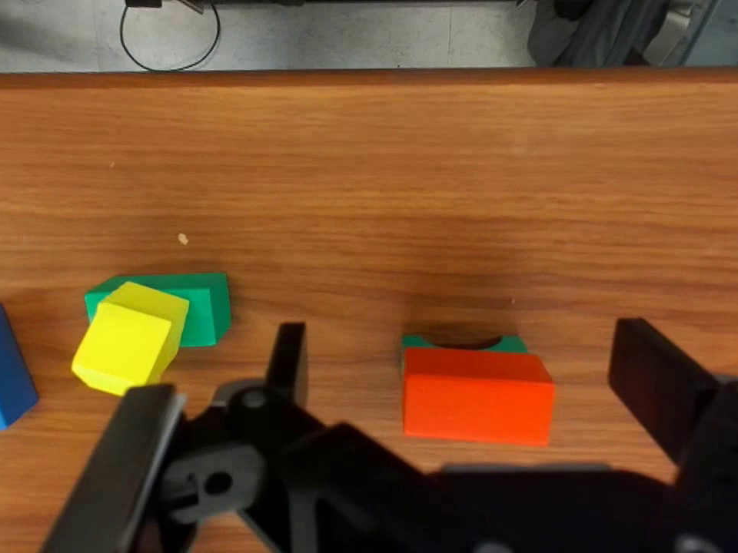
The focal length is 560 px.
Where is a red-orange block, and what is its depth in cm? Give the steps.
Pixel: (479, 403)
Endpoints: (402, 390), (553, 401)
Size in the image = √((553 - 402)² + (401 - 390)²) = 151 px
Actual size ≈ 6.4 cm
Depth = focal length · actual size / size in the image = 560 · 6.4 / 151 = 23.7 cm
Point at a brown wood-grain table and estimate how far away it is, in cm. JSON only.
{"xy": [367, 169], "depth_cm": 27.3}
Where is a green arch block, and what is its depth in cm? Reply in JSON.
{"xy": [510, 343], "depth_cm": 28.6}
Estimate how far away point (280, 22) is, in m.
1.004
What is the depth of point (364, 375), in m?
0.304
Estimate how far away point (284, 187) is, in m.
0.277
